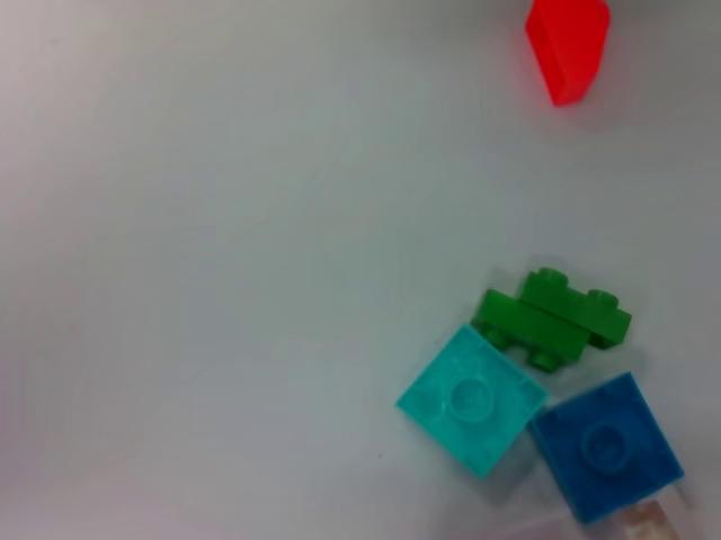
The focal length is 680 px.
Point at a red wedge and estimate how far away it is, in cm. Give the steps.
Pixel: (567, 45)
Endpoints: (534, 53), (603, 53)
Apparent span = 603 - 534 = 69 px
True span ≈ 2.2 cm
Distance from the camera = focal length × true span / apparent span = 680 × 2.2 / 69 = 21.7 cm
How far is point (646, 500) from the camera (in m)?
0.194
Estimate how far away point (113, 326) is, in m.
0.209
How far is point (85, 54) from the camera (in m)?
0.230
